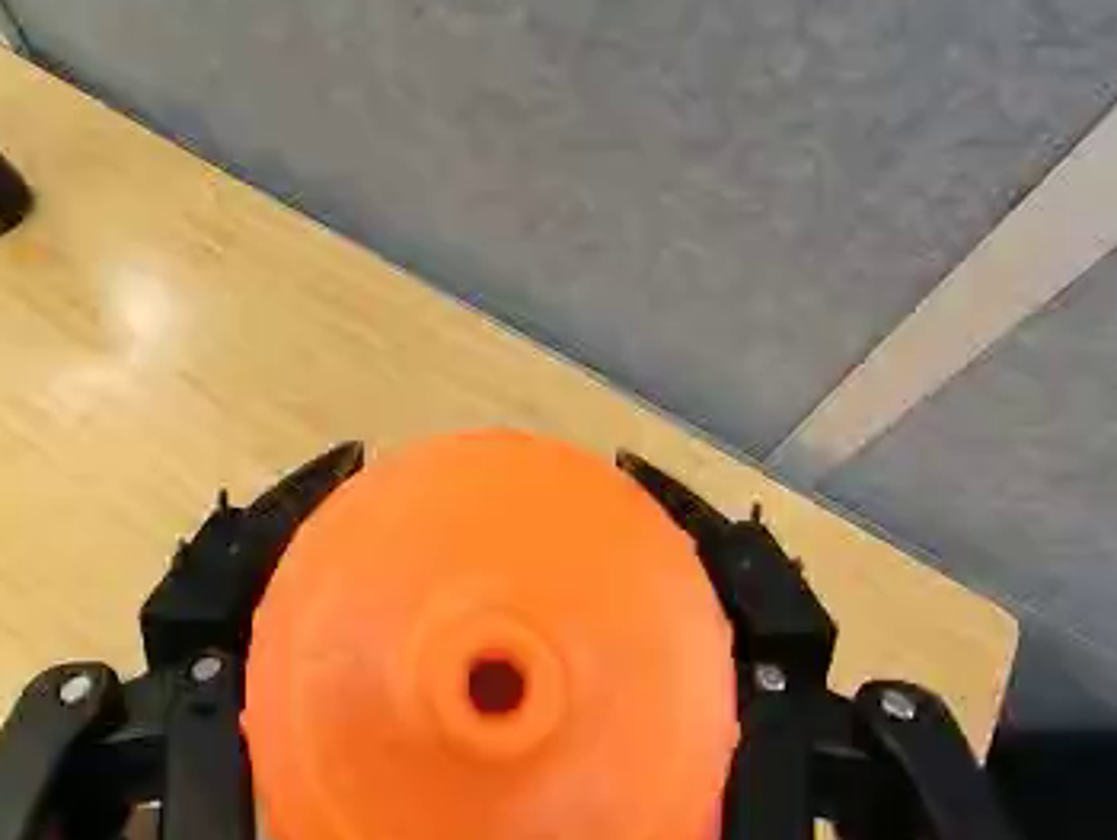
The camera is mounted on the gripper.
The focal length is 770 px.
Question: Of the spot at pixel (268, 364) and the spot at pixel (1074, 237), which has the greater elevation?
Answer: spot at pixel (1074, 237)

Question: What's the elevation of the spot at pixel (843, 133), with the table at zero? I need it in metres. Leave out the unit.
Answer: 0.289

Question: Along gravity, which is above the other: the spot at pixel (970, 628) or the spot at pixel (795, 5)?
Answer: spot at pixel (795, 5)

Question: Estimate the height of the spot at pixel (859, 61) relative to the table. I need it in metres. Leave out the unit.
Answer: 0.327

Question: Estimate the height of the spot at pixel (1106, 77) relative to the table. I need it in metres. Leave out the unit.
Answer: 0.360

